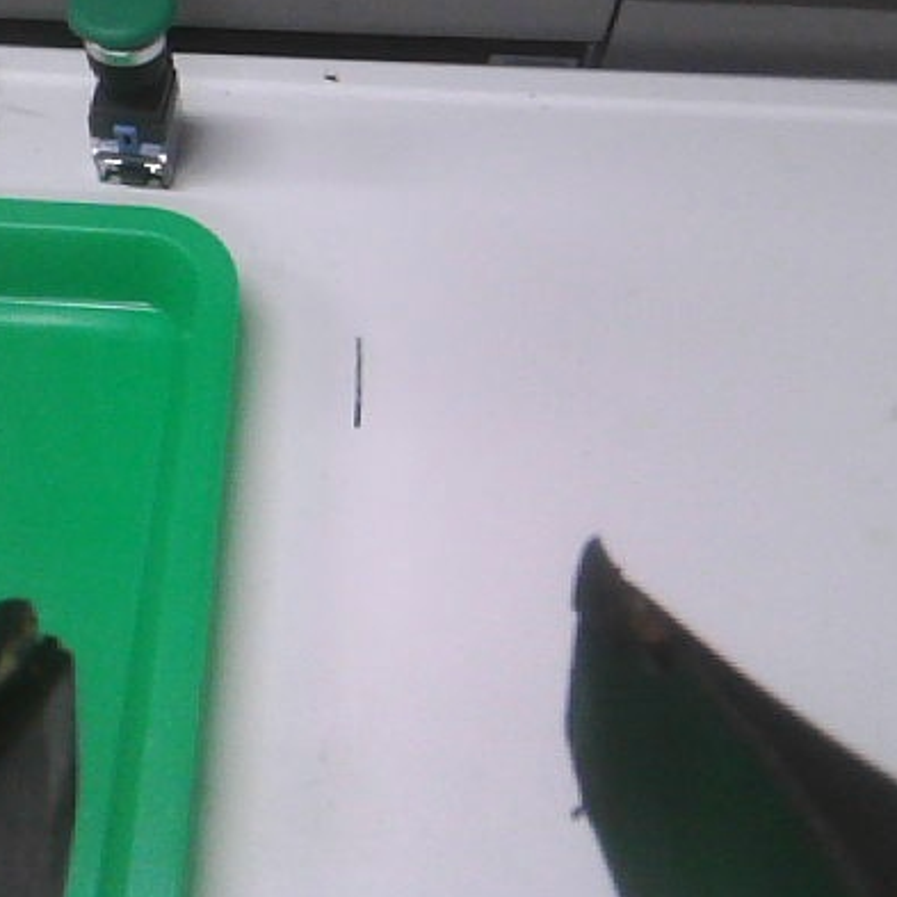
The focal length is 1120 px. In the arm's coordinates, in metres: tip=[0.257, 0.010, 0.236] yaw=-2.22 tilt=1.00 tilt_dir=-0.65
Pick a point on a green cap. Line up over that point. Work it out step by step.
Green cap: pixel (124, 10)
Spot straight below the gripper: below the image
Offset right in the image ≈ -0.061 m
Offset up in the image ≈ 0.286 m
Image right, in the arm's axes = (cos(yaw), sin(yaw)) = (cos(-2.22), sin(-2.22)) = (-0.605, -0.797)
Image up, in the arm's axes = (-sin(yaw), cos(yaw)) = (0.797, -0.605)
Move = offset right × image right + offset up × image up = -0.061 × (-0.605, -0.797) + 0.286 × (0.797, -0.605) = (0.265, -0.124) m
Target = tip + move = (0.257, 0.010) + (0.265, -0.124) = (0.522, -0.114) m
Distance to move = √(0.265² + (-0.124)²) = 0.293 m
Lined up to begin with (within 0.02 m)? 0.293 ≥ 0.02, so no
